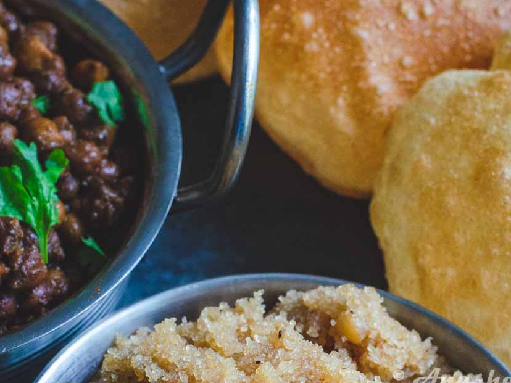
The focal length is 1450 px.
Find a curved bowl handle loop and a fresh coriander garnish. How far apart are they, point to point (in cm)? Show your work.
Curved bowl handle loop: at (240, 78), depth: about 34.5 cm
Fresh coriander garnish: at (28, 189), depth: about 34.4 cm
Offset across the image: about 5.7 cm
Depth offset = 34.5 - 34.4 = 0.1 cm
Distance = sqrt(offset across the image^2 + depth offset^2) = sqrt(5.7^2 + 0.1^2) = 5.7 cm
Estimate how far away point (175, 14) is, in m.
0.414
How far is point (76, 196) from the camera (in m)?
0.354
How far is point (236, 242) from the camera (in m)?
0.400
